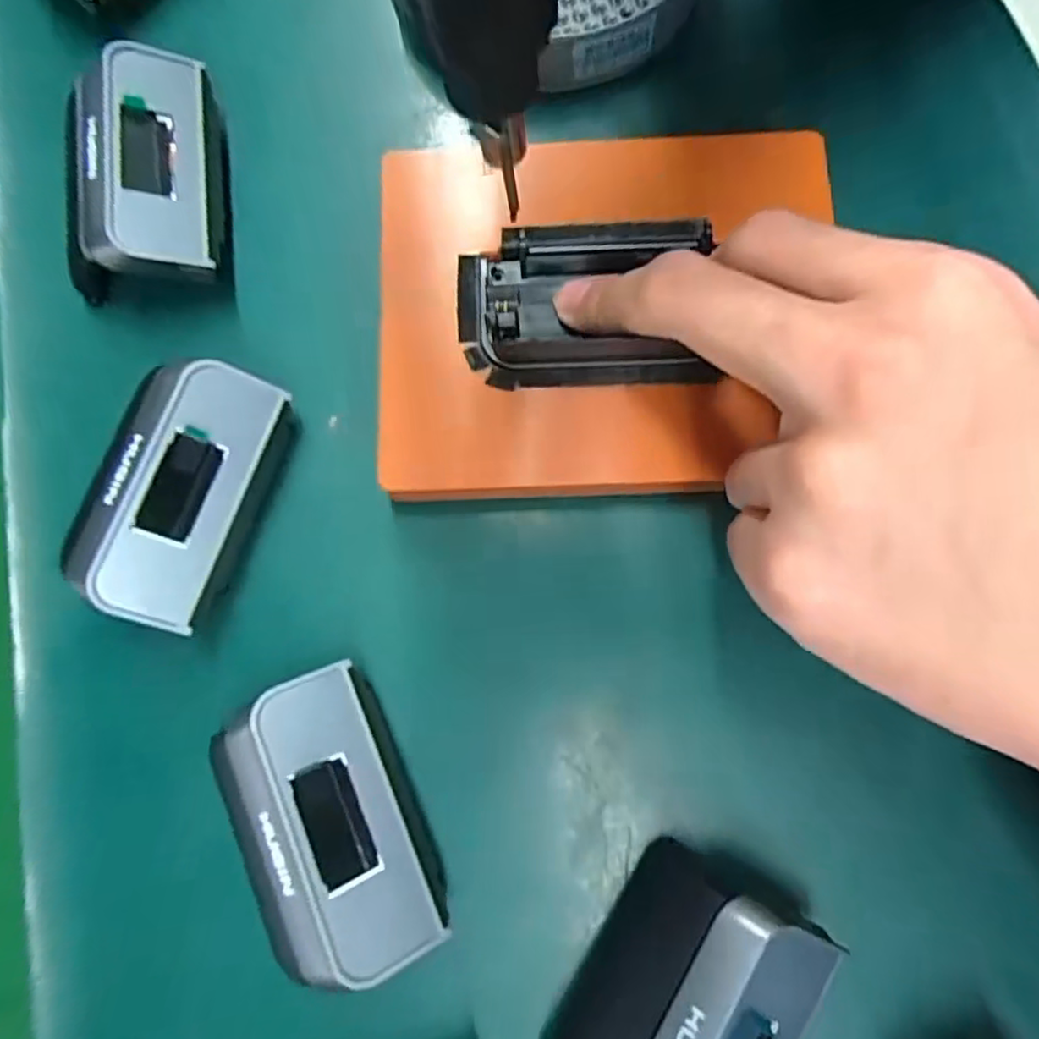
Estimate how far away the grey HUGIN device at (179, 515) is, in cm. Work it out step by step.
Edge pixels: (238, 368), (116, 618)
Real size ≈ 8.2 cm
Size in pixels = √((238 − 116)² + (618 − 368)²) = 278 px
Focal length ≈ 650 px
Depth = focal length × real size ÷ size in pixels = 650 × 8.2 ÷ 278 = 19.2 cm
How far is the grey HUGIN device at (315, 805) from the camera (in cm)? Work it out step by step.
Edge pixels: (284, 681), (384, 982)
Real size ≈ 8.5 cm
Size in pixels = √((384 − 284)² + (982 − 681)²) = 317 px
Depth = focal length × real size ÷ size in pixels = 650 × 8.5 ÷ 317 = 17.4 cm
